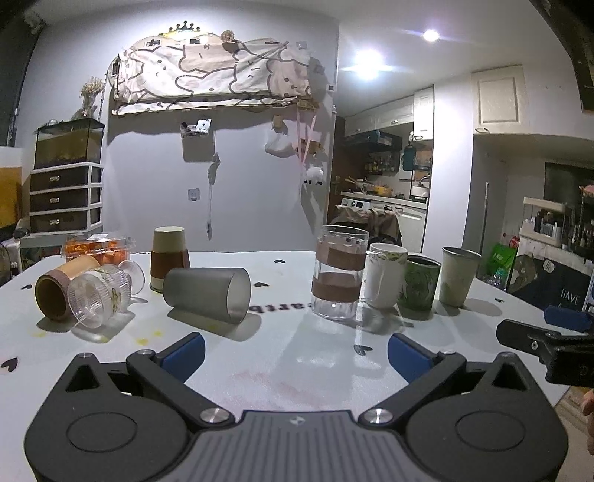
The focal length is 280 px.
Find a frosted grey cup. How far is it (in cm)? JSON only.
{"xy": [208, 295], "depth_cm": 33.2}
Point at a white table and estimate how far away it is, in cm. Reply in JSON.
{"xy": [282, 367], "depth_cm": 28.1}
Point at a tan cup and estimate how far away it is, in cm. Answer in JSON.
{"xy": [59, 291], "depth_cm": 28.7}
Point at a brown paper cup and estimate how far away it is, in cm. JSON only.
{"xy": [169, 256], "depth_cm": 42.5}
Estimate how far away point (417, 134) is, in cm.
201.7
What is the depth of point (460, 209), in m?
1.666
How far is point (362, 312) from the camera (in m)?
0.426
